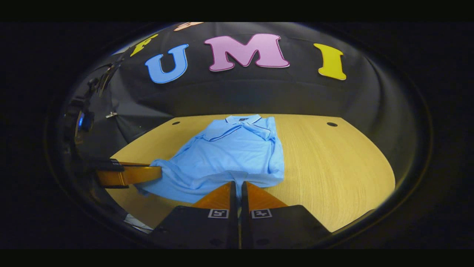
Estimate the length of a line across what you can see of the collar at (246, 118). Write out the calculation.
True span ≈ 16.9 cm
Endpoints: (225, 120), (259, 118)
Apparent span = √((259 − 225)² + (120 − 118)²) = 34 px
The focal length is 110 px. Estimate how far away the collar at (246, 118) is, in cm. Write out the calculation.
Depth = focal length × true span ÷ apparent span = 110 × 16.9 ÷ 34 = 54.7 cm
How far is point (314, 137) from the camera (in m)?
0.344
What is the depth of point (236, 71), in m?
0.436
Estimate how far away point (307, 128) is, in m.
0.415
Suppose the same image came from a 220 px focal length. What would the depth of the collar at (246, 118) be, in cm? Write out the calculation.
Depth = focal length × true span ÷ apparent span = 220 × 16.9 ÷ 34 = 109.4 cm
